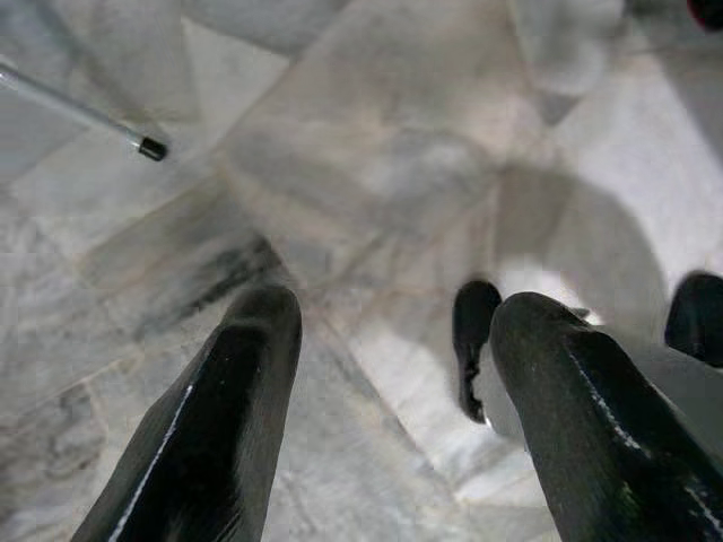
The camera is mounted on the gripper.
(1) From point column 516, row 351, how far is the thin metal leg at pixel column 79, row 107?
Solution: 27.3 inches
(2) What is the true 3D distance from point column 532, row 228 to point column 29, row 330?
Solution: 30.4 inches
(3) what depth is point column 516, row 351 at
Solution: 3.8 inches
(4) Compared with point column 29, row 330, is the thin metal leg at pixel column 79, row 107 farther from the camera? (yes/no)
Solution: no
